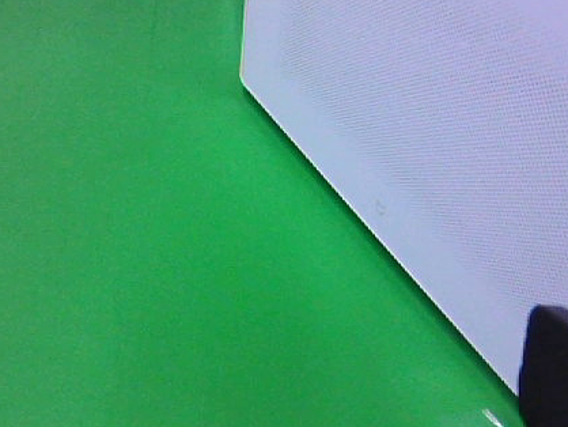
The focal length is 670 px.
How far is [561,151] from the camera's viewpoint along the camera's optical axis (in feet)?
0.978

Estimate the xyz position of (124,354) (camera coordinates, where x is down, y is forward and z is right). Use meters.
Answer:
(0.081, 0.389, -0.092)

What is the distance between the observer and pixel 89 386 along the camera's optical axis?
37.5 cm

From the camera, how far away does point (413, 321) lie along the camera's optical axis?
0.419 metres

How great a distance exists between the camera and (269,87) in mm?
503

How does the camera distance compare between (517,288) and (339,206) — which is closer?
(517,288)

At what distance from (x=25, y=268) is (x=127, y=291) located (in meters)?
0.068

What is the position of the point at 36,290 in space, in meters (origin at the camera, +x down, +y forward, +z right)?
(0.047, 0.412, -0.153)

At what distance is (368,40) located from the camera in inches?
14.99

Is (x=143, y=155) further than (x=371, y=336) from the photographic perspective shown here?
Yes

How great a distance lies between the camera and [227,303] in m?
0.416

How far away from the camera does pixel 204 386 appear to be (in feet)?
1.245

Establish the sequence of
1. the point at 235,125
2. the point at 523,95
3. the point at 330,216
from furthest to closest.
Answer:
the point at 235,125 > the point at 330,216 > the point at 523,95

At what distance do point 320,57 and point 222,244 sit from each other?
0.138m

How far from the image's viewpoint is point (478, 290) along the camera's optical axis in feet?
1.251

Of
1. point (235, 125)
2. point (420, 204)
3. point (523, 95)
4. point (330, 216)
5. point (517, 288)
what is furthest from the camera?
point (235, 125)

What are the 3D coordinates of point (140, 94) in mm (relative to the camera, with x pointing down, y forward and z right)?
(-96, 535, -116)

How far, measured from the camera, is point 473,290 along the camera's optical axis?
0.386m

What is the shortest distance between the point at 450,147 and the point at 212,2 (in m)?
0.352

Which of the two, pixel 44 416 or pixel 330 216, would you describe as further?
pixel 330 216

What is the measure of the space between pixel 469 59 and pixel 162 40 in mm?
336

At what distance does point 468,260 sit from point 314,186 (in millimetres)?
140

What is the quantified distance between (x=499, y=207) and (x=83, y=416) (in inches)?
9.61
